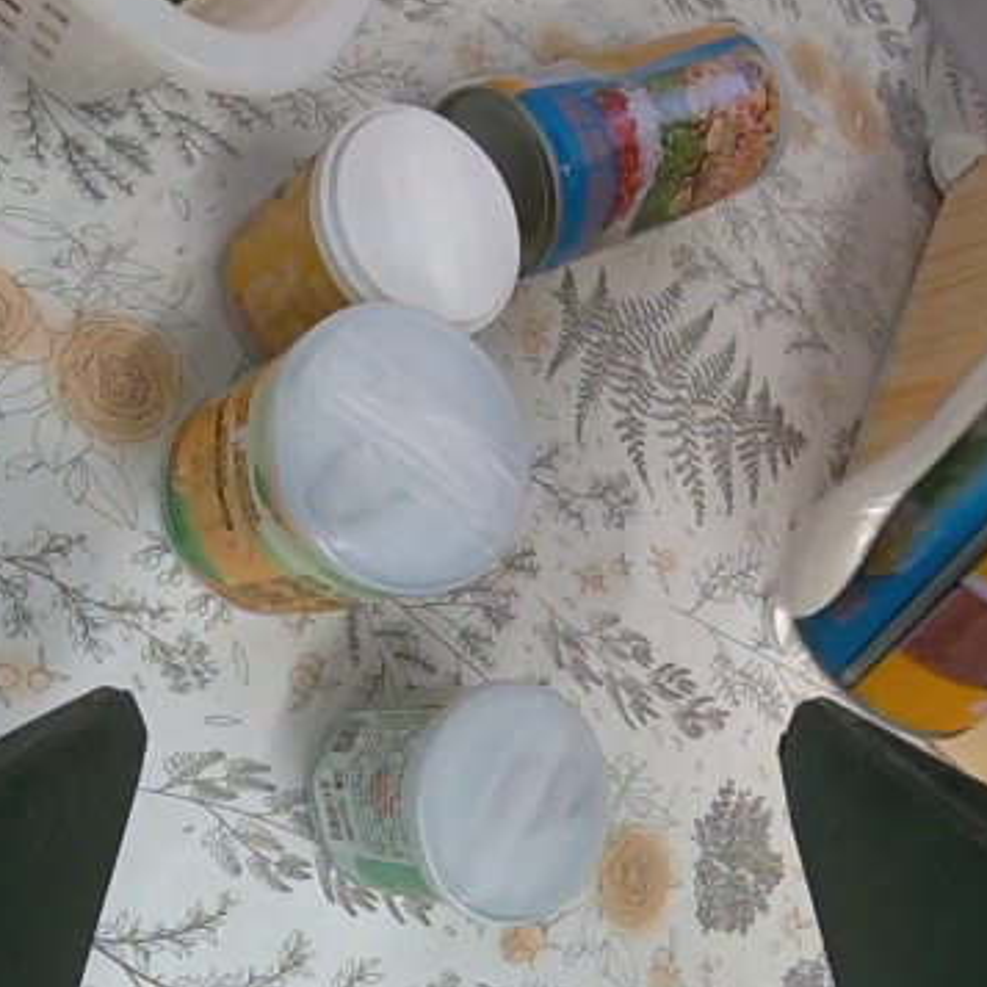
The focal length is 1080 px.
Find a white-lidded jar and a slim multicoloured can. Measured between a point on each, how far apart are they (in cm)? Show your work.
White-lidded jar: pixel (460, 797), depth ≈ 29.2 cm
Slim multicoloured can: pixel (615, 145), depth ≈ 35.5 cm
Difference across the image ≈ 21.0 cm
Depth difference = 35.5 - 29.2 = 6.3 cm
Total distance = √(difference across the image² + depth difference²) = √(21.0² + 6.3²) = 21.9 cm
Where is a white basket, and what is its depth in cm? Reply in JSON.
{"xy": [269, 9], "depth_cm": 25.6}
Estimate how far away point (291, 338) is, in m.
0.320
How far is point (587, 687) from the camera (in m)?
0.412
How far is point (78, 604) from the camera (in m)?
0.303
